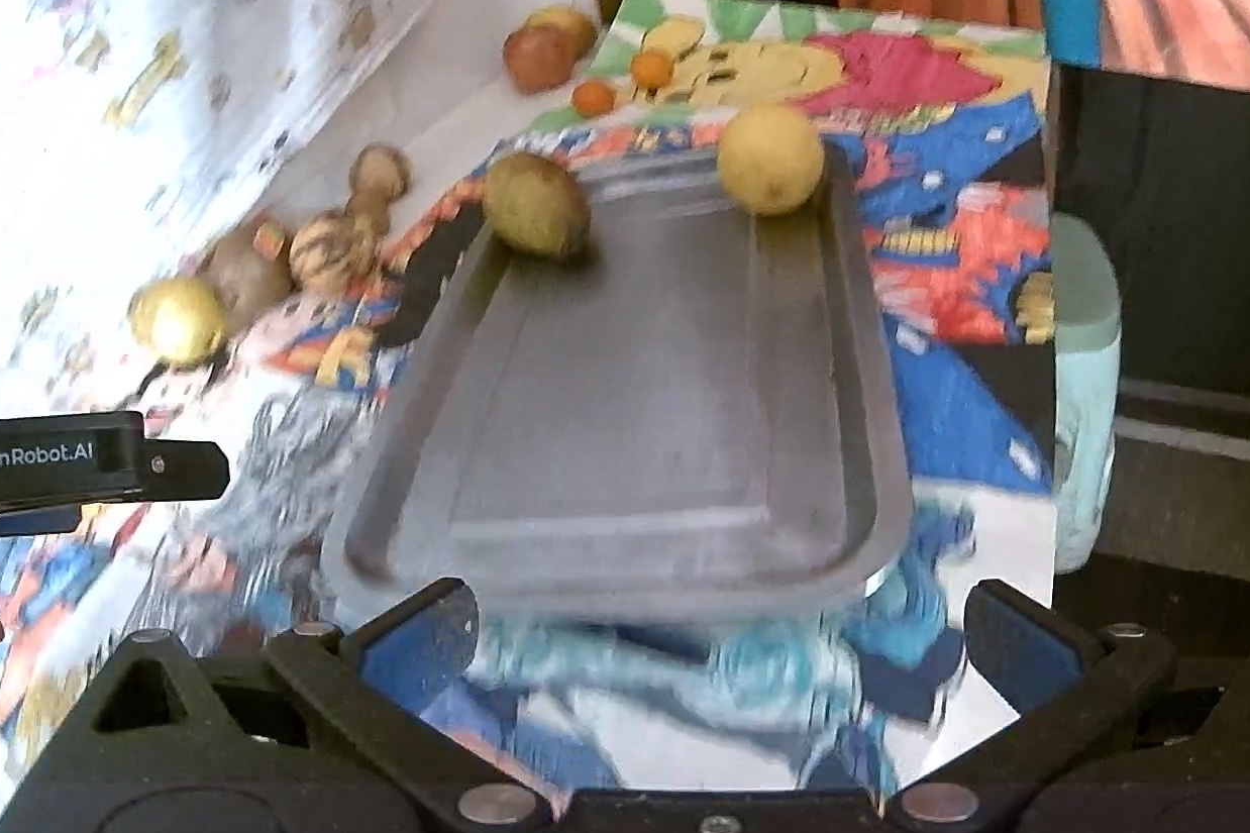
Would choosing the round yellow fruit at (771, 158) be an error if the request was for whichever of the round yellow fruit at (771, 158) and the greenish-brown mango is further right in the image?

no

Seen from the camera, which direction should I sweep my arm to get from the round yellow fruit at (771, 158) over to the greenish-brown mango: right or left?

left

